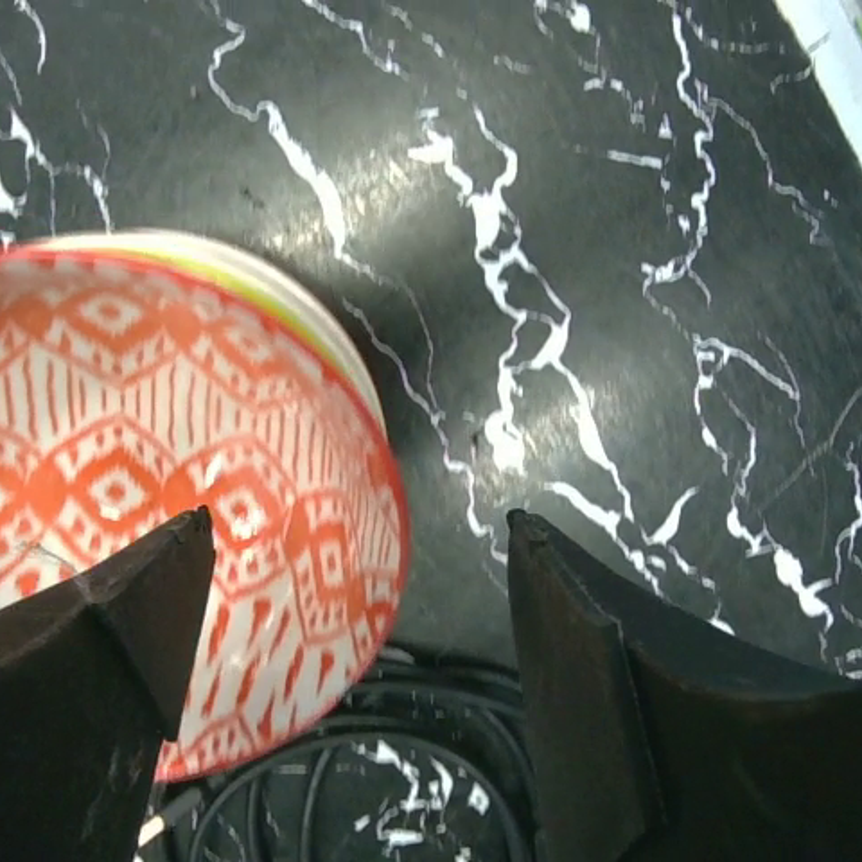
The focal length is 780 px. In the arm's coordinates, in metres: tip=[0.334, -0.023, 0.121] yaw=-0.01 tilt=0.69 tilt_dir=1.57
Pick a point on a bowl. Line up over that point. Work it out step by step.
Bowl: at (31, 399)
Where the gripper would land: (355, 520)
Offset right in the picture ≈ -0.072 m
Offset up in the picture ≈ 0.022 m
Picture right, in the arm's axes = (cos(yaw), sin(yaw)) = (cos(-0.01), sin(-0.01)) = (1.000, -0.010)
Picture up, in the arm's axes = (-sin(yaw), cos(yaw)) = (0.010, 1.000)
Move = offset right × picture right + offset up × picture up = -0.072 × (1.000, -0.010) + 0.022 × (0.010, 1.000) = (-0.072, 0.023) m
Goal = tip + move = (0.334, -0.023) + (-0.072, 0.023) = (0.262, 0.000) m
Distance to move = √((-0.072)² + 0.023²) = 0.076 m
Lined up already (within 0.02 m)? 0.076 ≥ 0.02, so no
